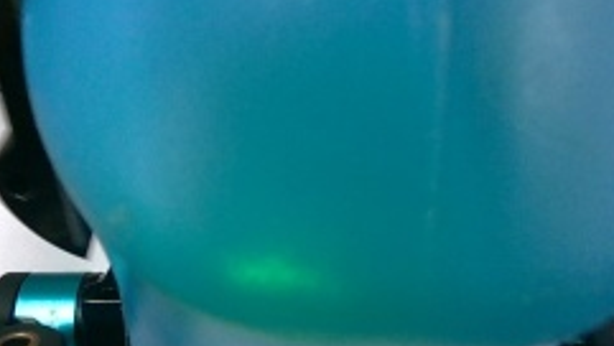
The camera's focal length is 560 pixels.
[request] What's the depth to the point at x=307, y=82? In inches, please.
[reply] About 1.5in
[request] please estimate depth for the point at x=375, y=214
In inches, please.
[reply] About 1.6in
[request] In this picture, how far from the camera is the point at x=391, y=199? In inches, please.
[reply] About 1.6in
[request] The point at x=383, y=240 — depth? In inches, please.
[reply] About 1.6in
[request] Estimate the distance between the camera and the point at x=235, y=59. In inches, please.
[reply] About 1.5in
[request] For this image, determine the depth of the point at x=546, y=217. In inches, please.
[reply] About 1.6in
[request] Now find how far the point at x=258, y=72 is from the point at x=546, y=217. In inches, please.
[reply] About 0.9in
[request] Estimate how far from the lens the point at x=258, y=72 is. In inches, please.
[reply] About 1.5in
